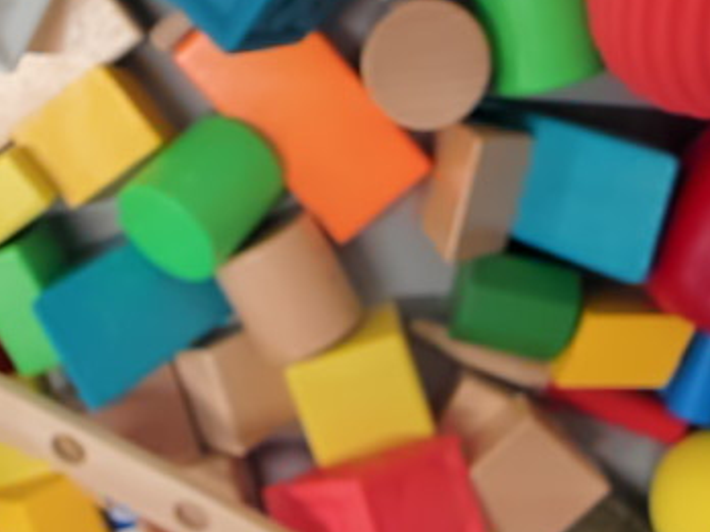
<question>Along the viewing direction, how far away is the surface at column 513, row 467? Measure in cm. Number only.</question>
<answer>38.2</answer>
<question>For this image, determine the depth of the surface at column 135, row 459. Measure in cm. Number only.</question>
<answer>35.9</answer>
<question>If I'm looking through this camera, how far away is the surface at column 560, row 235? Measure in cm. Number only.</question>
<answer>36.4</answer>
